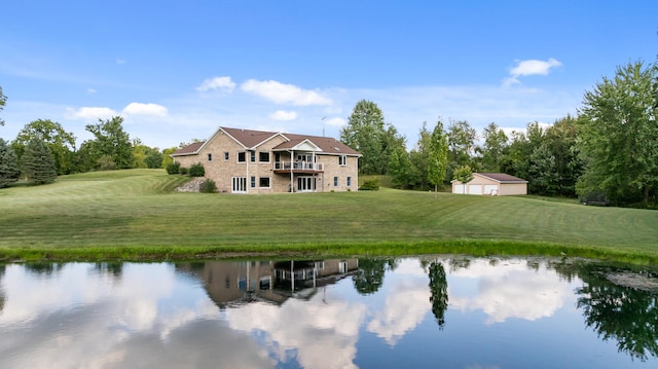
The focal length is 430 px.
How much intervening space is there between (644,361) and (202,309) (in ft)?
34.0

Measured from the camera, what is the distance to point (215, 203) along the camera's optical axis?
31.3 meters

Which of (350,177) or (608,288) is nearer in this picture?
(608,288)

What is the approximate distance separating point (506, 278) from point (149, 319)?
12.0 metres

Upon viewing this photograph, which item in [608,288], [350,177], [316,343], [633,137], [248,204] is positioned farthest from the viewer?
[350,177]

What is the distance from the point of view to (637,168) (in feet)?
132

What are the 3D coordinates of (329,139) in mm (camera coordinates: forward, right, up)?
(56906, 67, 5924)

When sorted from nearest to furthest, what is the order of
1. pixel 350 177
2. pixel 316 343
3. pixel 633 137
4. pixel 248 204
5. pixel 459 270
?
pixel 316 343
pixel 459 270
pixel 248 204
pixel 633 137
pixel 350 177

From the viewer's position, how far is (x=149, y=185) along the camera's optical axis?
45156mm

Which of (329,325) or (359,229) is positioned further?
(359,229)

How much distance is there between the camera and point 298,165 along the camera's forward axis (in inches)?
1809

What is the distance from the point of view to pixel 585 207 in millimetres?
36344

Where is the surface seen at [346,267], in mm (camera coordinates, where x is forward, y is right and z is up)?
(17156, 710, -3288)

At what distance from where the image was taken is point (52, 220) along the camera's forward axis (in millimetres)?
23547

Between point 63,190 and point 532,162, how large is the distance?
61536 millimetres

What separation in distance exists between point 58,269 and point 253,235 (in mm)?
8433

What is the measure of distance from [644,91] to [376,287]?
3819cm

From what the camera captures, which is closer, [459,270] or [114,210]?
[459,270]

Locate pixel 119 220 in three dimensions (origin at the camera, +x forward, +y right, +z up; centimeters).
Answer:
(2405, -1158, -199)

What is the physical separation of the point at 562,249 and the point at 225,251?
1530 centimetres

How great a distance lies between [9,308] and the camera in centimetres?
1168

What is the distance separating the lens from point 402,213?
29.3 m

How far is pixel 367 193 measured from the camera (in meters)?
42.2
